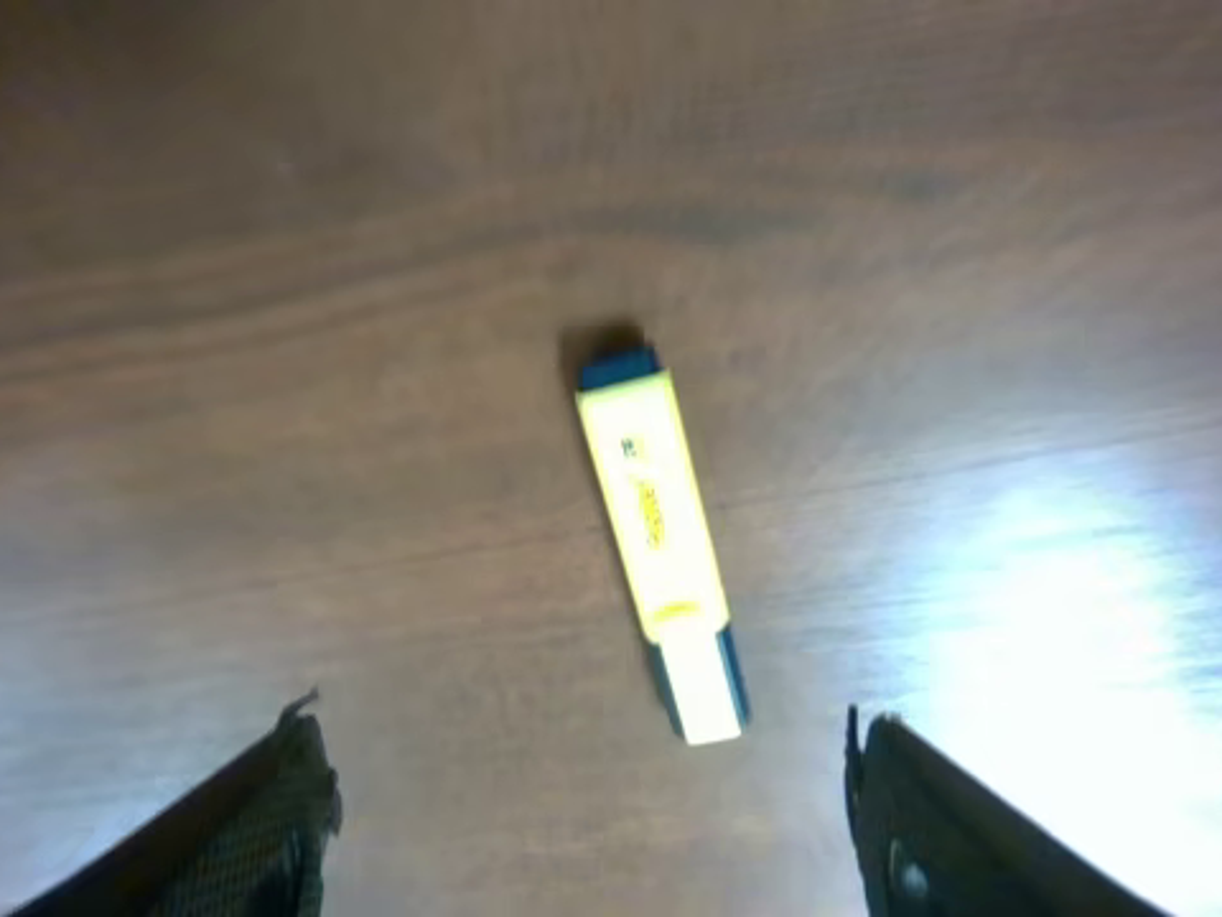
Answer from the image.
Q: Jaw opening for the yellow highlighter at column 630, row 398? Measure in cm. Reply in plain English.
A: Edge to edge, the yellow highlighter at column 630, row 398 spans 2.5 centimetres.
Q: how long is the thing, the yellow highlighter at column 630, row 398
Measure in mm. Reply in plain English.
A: At its longest, the yellow highlighter at column 630, row 398 measures roughly 117 millimetres.
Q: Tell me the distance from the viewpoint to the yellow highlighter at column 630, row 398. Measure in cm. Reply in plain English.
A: Along the camera's viewing axis, the yellow highlighter at column 630, row 398 is 21.9 centimetres out.
